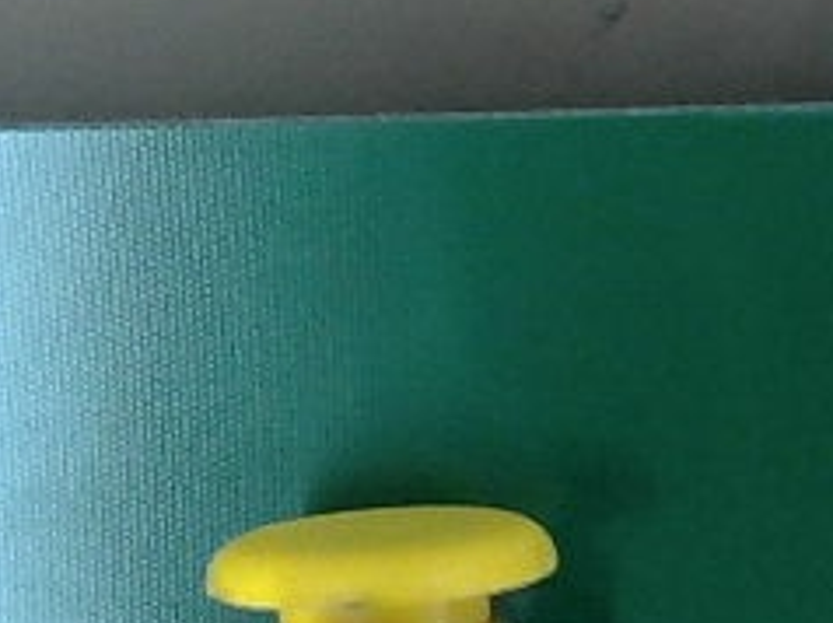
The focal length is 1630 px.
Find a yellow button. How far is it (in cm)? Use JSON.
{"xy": [369, 582], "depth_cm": 18.4}
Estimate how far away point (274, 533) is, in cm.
19.7
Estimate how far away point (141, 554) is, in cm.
20.5
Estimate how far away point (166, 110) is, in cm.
27.5
